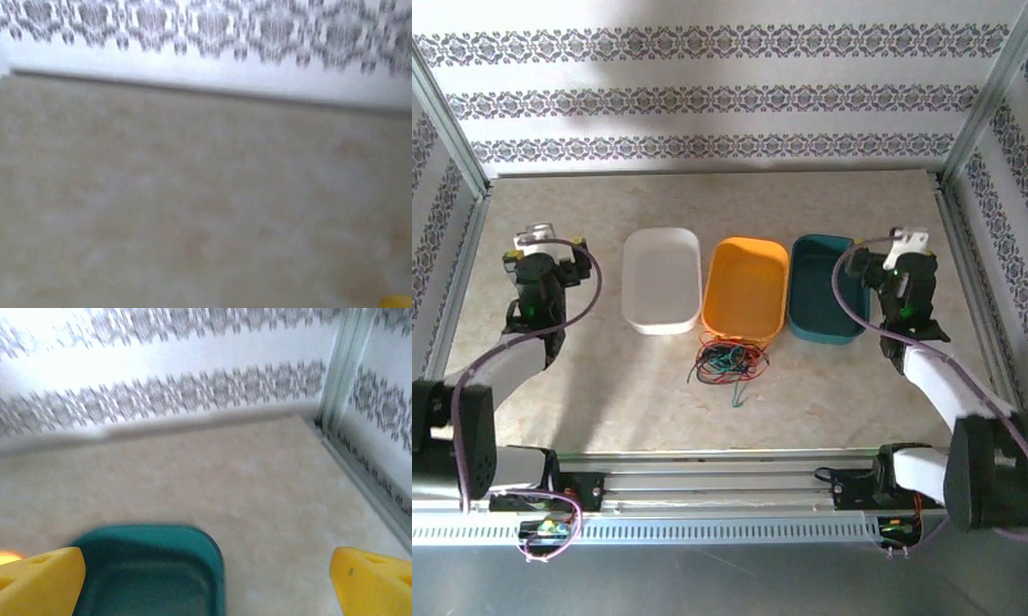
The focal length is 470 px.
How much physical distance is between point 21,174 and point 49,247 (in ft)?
0.279

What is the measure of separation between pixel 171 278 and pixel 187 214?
58 mm

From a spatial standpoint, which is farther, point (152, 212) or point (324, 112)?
point (324, 112)

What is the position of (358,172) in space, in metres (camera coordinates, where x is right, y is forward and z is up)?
(0.125, 0.406, -0.015)

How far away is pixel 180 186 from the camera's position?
1.236ft

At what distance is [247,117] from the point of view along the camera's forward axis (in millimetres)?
454

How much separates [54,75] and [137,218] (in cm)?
23.3

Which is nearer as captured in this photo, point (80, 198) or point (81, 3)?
point (80, 198)

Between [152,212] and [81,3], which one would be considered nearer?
[152,212]

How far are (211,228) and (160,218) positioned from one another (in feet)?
0.125

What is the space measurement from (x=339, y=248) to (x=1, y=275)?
23.5 cm

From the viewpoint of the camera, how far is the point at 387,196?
386 millimetres

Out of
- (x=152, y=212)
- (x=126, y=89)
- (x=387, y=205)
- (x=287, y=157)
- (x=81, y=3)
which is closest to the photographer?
(x=152, y=212)

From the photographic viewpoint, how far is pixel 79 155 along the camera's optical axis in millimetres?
396

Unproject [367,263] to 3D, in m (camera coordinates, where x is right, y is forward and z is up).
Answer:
(0.109, 0.335, -0.075)

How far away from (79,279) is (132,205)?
0.249 feet

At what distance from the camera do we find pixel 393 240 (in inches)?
13.89

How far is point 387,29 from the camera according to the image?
1.431 feet

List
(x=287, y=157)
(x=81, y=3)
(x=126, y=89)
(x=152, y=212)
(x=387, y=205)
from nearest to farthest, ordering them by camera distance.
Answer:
1. (x=152, y=212)
2. (x=387, y=205)
3. (x=287, y=157)
4. (x=81, y=3)
5. (x=126, y=89)

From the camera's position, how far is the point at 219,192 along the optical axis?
1.232 feet

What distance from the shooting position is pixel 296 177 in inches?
15.60

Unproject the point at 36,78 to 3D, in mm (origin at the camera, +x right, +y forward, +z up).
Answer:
(-186, 491, 84)

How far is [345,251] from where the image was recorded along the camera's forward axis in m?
0.341
